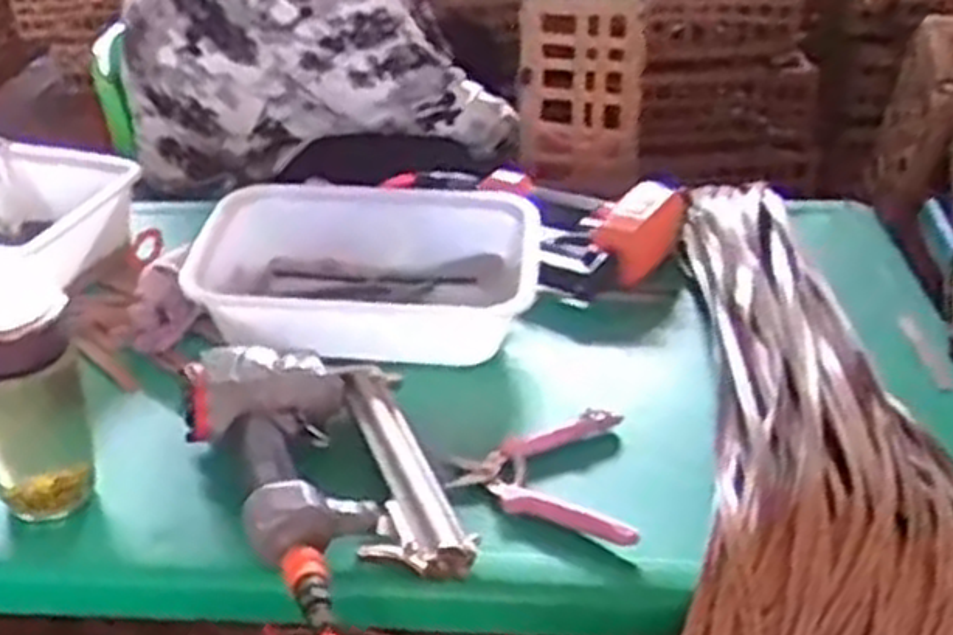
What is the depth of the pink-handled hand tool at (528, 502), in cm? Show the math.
Opposite edges: (449, 461), (639, 540)
Actual span parallel to the image plane: about 15.2 cm
Span in the image = sqrt((639 - 449)^2 + (540 - 461)^2) = 206 px
Focal length: about 1120 px
Depth = focal length * actual span / span in the image = 1120 * 15.2 / 206 = 82.6 cm
